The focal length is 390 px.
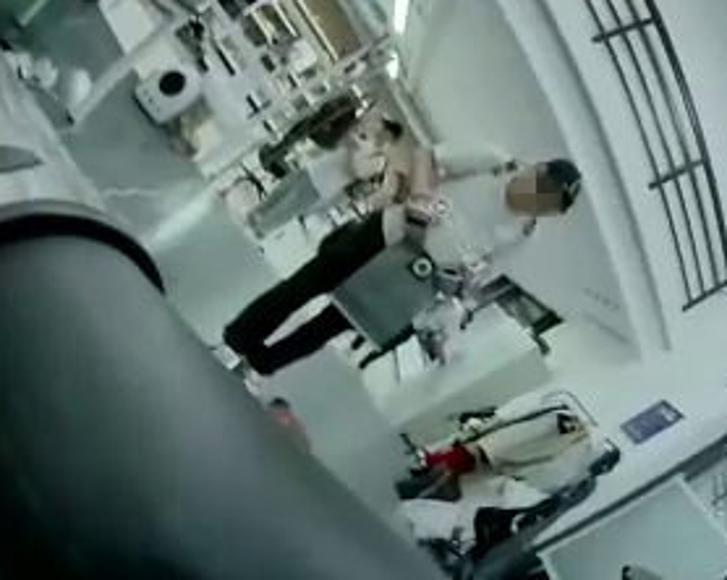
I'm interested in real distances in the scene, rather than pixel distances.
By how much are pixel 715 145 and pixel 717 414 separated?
249.3 cm

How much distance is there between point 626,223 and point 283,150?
354.9 centimetres

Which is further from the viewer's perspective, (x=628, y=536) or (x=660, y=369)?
(x=660, y=369)

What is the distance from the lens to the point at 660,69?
265.0 cm

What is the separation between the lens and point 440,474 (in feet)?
8.450

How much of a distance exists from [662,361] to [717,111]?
244.3cm

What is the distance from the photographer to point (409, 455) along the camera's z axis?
133.02 inches

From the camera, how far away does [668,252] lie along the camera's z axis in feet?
9.863

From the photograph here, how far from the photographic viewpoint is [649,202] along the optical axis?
2.678 m

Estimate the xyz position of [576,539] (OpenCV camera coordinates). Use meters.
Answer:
(1.574, 1.890, 2.316)

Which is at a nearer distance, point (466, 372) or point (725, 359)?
point (725, 359)

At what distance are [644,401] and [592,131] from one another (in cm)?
223.5

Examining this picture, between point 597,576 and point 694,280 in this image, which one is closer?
point 597,576

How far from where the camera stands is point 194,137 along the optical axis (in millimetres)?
3131

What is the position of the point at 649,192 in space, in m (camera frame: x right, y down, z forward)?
(2.198, -0.901, 2.673)

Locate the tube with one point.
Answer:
(210, 510)

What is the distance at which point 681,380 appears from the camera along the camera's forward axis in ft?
8.411

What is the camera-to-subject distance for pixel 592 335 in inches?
153.24
